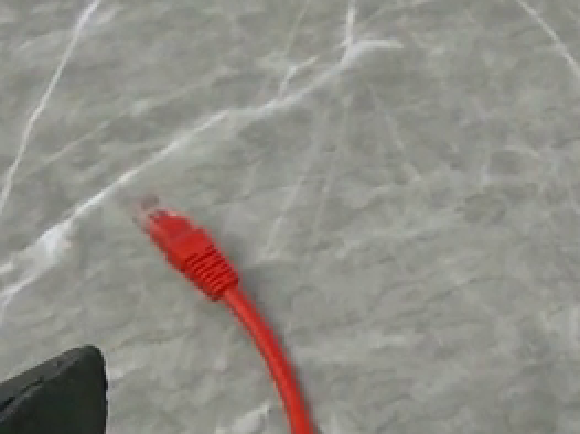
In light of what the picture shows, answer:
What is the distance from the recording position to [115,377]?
0.905 feet

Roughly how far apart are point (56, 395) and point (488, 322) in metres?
0.162

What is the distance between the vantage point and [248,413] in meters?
0.260

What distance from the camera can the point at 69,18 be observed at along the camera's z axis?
1.273 feet

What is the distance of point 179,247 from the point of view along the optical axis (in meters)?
0.278

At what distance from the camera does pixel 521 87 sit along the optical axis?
31.8cm

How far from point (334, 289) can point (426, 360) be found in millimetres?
40

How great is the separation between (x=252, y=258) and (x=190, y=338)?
0.113 ft

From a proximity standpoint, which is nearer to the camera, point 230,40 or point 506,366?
point 506,366

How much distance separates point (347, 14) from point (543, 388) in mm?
181

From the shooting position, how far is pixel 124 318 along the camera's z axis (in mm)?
289

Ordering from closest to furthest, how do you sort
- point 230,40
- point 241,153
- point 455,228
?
point 455,228 < point 241,153 < point 230,40

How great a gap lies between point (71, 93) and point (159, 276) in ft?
0.336

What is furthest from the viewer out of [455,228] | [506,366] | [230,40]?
[230,40]

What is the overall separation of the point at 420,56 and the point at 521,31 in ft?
0.135

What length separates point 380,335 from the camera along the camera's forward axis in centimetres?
26.7

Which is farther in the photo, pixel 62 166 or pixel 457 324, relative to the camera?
pixel 62 166

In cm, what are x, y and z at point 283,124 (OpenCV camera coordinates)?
(-0.2, -3.4, 32.8)

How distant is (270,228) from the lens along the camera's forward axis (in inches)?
11.80

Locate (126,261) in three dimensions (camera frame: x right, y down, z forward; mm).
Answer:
(-55, 15, 303)

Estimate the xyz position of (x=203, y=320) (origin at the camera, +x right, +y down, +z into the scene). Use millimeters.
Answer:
(-27, 34, 282)

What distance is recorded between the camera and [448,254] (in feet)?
0.919
